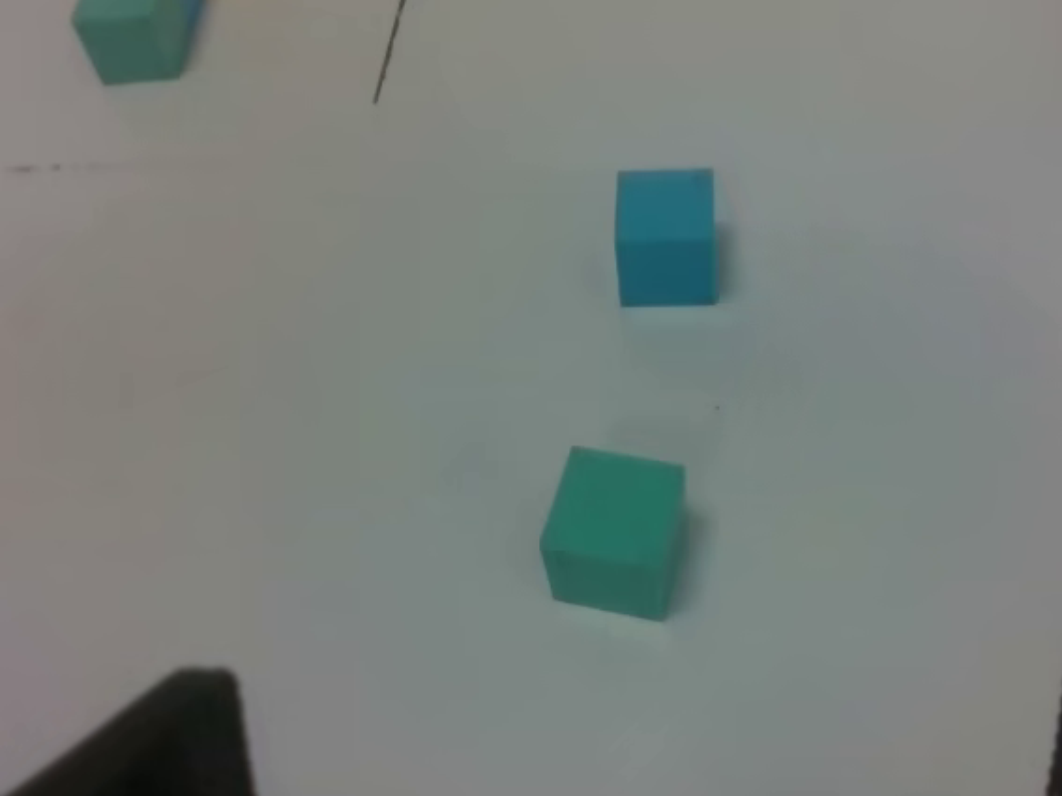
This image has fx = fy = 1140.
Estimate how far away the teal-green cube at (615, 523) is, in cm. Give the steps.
Physical span ≈ 5.3 cm
Opposite edges: (598, 606), (630, 456)
Span in pixels = √((630 - 598)² + (606 - 456)²) = 153 px
Distance = focal length · physical span / span in pixels = 1140 · 5.3 / 153 = 39.5 cm
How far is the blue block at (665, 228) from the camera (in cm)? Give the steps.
Physical span ≈ 5.4 cm
Opposite edges: (664, 170), (668, 303)
Span in pixels = √((668 - 664)² + (303 - 170)²) = 133 px
Distance = focal length · physical span / span in pixels = 1140 · 5.4 / 133 = 46.3 cm
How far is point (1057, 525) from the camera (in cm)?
40.9
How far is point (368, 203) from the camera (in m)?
0.532
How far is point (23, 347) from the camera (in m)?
0.483
